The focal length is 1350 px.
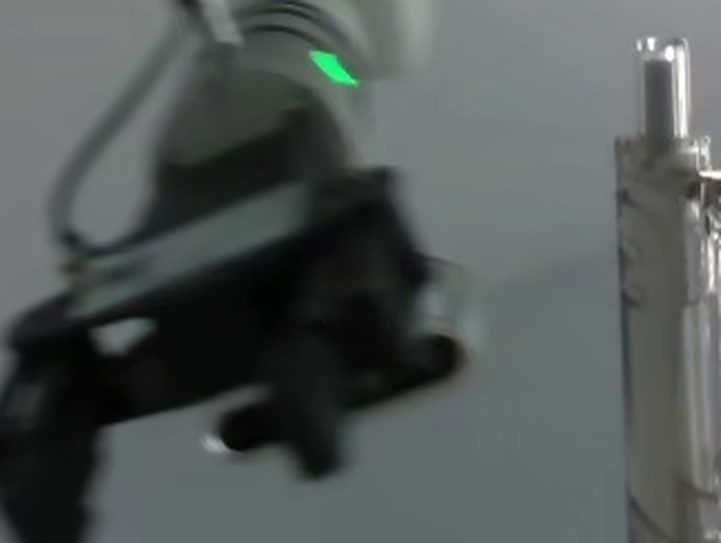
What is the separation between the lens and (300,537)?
0.826 metres

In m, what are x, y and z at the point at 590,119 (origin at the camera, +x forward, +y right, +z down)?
(0.980, 0.167, -0.110)

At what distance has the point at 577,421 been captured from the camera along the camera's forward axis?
874mm

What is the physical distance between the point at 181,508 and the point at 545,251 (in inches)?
13.27

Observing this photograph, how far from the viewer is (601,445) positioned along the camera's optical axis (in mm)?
848

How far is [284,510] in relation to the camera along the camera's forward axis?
0.849 m

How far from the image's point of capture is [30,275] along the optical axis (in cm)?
86.0

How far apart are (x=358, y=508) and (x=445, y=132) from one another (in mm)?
268

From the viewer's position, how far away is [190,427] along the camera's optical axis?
942 millimetres

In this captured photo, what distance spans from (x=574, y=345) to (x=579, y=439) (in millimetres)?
104

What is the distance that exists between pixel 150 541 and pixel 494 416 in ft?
0.768

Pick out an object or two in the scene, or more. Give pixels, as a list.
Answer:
- pen (688, 443)

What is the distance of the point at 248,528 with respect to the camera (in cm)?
84.0

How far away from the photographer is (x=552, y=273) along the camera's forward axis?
102.7 centimetres

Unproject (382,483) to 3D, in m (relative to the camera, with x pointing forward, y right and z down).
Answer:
(0.853, 0.014, 0.133)
